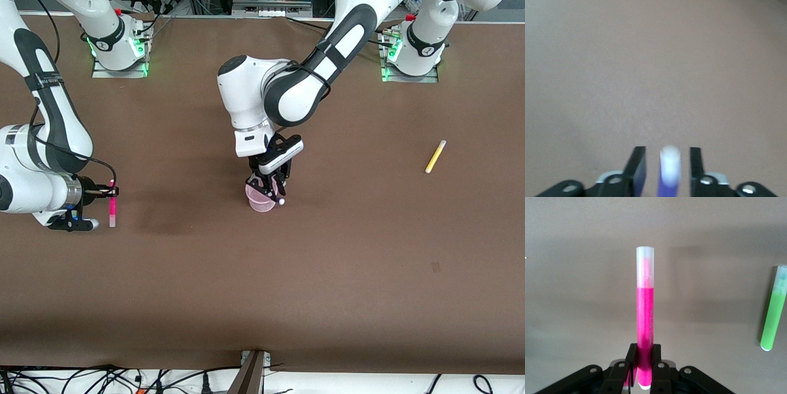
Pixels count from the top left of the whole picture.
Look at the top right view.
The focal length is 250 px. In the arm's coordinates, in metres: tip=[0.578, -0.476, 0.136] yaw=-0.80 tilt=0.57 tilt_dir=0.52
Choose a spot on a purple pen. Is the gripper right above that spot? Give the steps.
Purple pen: at (666, 190)
Where the gripper would land: (667, 161)
Gap right in the image: about -0.002 m
Gap up in the image: about -0.016 m
Image right, in the arm's axes = (cos(yaw), sin(yaw)) = (cos(-0.80), sin(-0.80)) = (0.697, -0.717)
Image up, in the arm's axes = (-sin(yaw), cos(yaw)) = (0.717, 0.697)
Move = gap right * image right + gap up * image up = -0.002 * (0.697, -0.717) + (-0.016) * (0.717, 0.697) = (-0.013, -0.010) m
Goal = tip + move = (0.578, -0.476) + (-0.013, -0.010) = (0.565, -0.486) m
Distance to move = sqrt((-0.013)^2 + (-0.010)^2) = 0.016 m
Lined up (within 0.02 m)? 0.016 < 0.02, so yes
